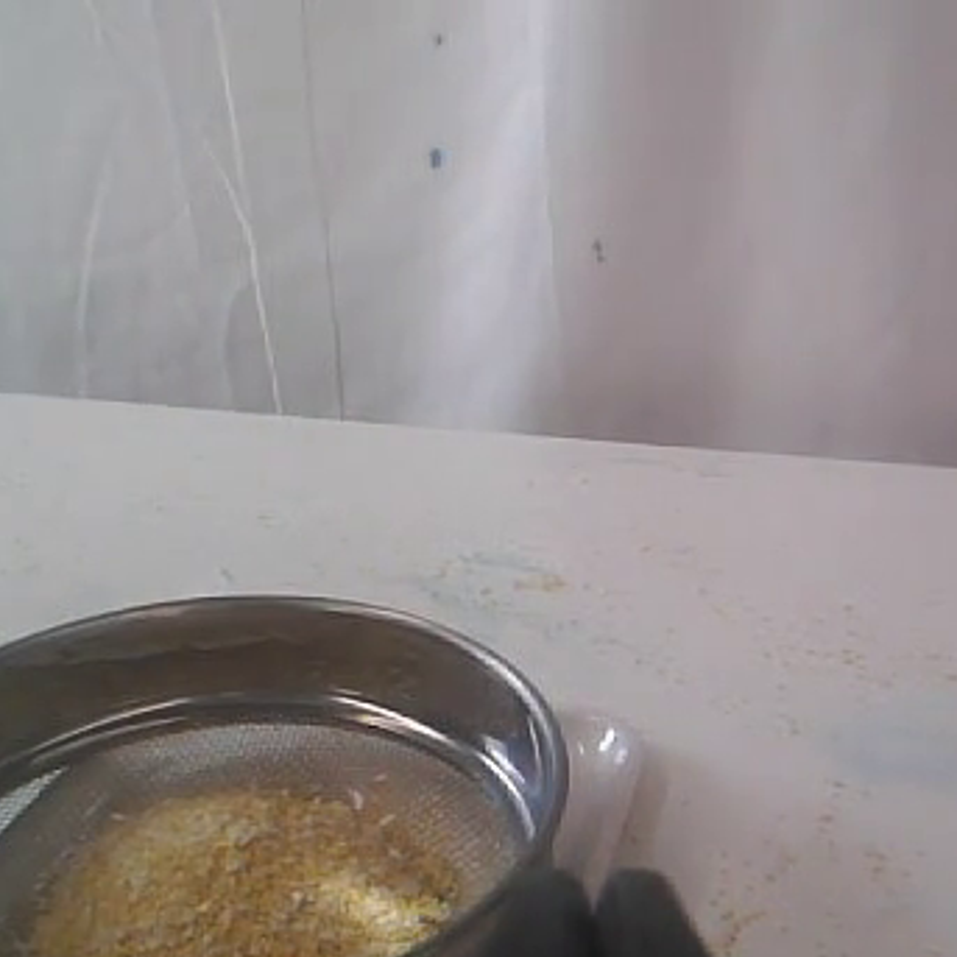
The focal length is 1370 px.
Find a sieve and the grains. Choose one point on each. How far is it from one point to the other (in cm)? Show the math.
Sieve: at (182, 810), depth ≈ 43.7 cm
Grains: at (238, 899), depth ≈ 38.5 cm
Gap in the image plane ≈ 3.5 cm
Depth gap = 43.7 - 38.5 = 5.2 cm
Distance = sqrt(gap in the image plane^2 + depth gap^2) = sqrt(3.5^2 + 5.2^2) = 6.3 cm
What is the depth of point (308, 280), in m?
0.859
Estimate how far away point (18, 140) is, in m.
0.883
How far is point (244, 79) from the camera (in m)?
0.816
